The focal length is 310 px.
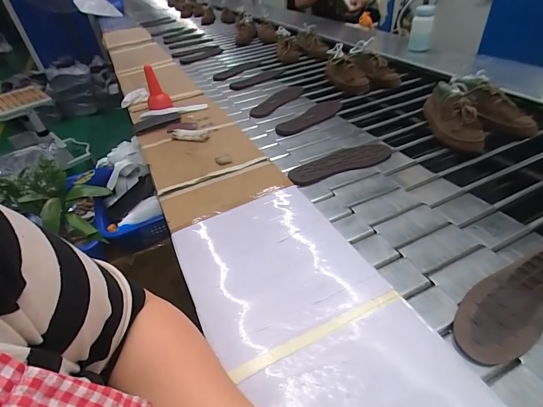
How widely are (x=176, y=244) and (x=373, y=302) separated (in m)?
0.324

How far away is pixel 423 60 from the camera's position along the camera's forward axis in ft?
4.187

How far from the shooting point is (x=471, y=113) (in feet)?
2.357

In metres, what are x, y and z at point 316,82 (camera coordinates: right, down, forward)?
(0.167, -0.448, 1.163)

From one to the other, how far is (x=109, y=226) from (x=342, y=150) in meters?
0.614

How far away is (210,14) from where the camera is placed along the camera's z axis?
2397mm

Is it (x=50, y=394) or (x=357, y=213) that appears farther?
(x=357, y=213)

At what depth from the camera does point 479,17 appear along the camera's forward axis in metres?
1.175

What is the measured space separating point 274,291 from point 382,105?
72.9cm

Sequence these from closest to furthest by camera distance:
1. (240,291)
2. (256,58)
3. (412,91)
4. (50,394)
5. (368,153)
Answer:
(50,394) < (240,291) < (368,153) < (412,91) < (256,58)

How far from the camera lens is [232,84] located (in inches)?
48.04

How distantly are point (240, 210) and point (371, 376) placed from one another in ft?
1.085

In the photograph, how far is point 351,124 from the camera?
0.905 m

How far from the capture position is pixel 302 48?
1.451 metres

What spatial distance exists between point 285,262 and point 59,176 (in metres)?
0.668

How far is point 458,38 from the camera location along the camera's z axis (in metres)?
1.218

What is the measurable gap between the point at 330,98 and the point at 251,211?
665 millimetres

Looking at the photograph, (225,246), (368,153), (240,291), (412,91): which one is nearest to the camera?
(240,291)

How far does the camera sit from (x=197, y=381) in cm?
25.4

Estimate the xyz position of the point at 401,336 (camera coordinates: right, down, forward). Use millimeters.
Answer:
(151, 154, 365)

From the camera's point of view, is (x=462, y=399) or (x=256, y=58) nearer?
(x=462, y=399)

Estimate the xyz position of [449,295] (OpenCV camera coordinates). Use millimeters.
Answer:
(257, 133, 454)

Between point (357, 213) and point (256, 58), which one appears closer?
point (357, 213)
